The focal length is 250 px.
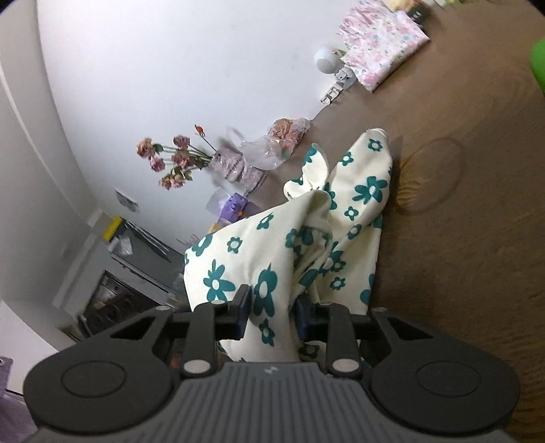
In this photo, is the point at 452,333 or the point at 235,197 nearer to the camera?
the point at 452,333

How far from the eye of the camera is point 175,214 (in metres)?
2.139

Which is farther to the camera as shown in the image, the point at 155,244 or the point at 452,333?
the point at 155,244

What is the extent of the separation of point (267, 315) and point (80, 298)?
14.701 ft

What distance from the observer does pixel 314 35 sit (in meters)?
0.565

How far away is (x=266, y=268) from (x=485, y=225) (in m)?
0.123

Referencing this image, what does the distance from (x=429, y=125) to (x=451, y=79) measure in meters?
0.075

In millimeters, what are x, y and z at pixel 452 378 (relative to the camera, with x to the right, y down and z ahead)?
(43, 36, 42)

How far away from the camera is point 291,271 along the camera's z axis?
4.52 inches

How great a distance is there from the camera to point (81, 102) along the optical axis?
3.853 feet

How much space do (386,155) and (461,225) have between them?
0.347ft

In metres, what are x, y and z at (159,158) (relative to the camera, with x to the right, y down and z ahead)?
(-0.515, -0.332, 1.039)

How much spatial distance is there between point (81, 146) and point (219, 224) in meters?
1.828

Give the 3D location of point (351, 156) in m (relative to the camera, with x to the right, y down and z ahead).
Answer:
(0.070, -0.067, 0.214)

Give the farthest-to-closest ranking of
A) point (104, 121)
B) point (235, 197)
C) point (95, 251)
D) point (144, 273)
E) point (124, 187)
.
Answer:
point (95, 251)
point (144, 273)
point (124, 187)
point (104, 121)
point (235, 197)

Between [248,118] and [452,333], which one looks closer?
[452,333]

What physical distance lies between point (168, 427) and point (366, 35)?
21.04 inches

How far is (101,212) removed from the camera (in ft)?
10.527

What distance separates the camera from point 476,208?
0.374ft

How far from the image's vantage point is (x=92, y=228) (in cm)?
317.5

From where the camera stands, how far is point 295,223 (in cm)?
12.2

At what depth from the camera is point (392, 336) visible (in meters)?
0.066

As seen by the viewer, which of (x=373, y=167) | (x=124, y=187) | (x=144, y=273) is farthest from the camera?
(x=144, y=273)
